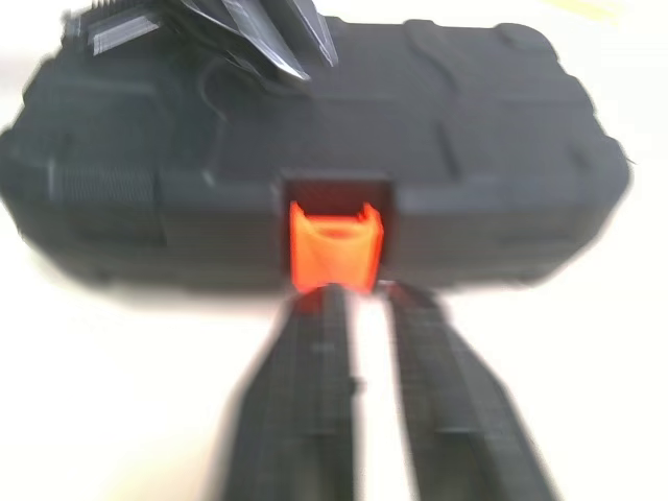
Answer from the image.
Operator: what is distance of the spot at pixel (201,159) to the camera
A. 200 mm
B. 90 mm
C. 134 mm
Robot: C
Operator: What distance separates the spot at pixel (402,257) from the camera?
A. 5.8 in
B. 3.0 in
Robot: A
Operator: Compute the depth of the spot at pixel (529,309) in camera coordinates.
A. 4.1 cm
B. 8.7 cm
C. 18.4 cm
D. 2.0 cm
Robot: C
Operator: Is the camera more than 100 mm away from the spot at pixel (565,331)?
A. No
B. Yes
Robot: B
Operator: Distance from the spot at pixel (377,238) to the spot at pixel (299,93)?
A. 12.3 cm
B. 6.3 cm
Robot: B
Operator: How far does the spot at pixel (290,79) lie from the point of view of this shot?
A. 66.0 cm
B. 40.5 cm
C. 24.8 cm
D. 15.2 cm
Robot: D
